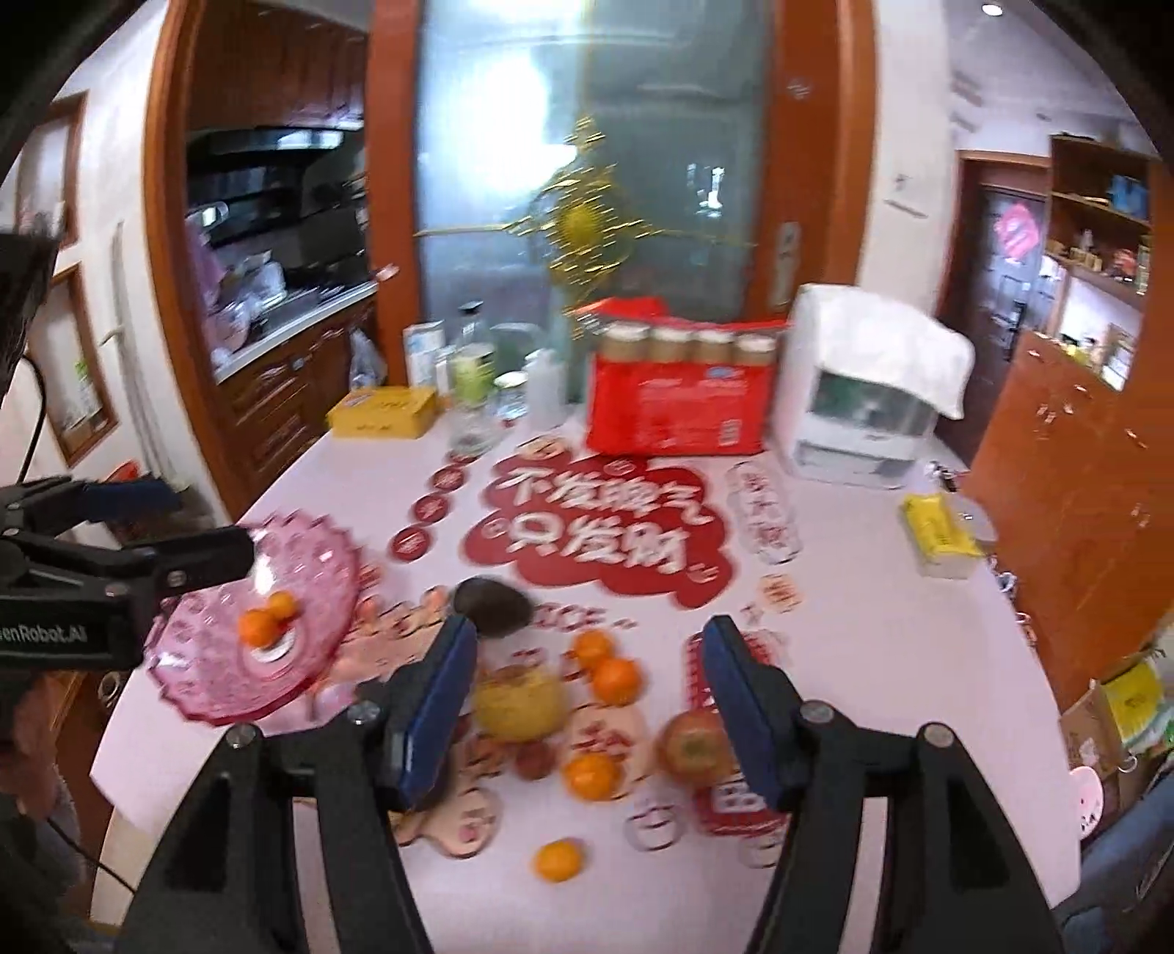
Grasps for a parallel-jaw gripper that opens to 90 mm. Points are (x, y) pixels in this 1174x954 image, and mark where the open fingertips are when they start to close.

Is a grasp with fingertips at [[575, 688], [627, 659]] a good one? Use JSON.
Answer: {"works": true}

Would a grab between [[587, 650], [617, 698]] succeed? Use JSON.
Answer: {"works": false, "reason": "too_narrow"}

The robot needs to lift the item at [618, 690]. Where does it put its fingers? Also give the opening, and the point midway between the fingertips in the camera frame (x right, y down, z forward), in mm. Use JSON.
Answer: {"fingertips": [[564, 647], [639, 704]], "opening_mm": 89, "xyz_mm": [11, 150, 379]}

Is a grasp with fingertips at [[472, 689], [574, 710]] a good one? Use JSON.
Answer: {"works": true}

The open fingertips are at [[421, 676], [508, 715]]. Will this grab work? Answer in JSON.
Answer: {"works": false, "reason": "finger_hits_object"}

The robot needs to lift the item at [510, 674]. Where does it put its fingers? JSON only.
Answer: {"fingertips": [[475, 735], [569, 691]]}

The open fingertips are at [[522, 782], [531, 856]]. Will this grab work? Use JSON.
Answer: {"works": false, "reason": "finger_hits_object"}

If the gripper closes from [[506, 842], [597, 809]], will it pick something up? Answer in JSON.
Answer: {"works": false, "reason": "misses"}

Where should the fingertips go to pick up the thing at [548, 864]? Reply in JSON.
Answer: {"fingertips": [[520, 870], [594, 855]]}

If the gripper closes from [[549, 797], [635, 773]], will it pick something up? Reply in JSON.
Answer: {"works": true}

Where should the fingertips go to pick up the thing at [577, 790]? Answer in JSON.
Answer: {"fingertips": [[551, 775], [630, 787]]}

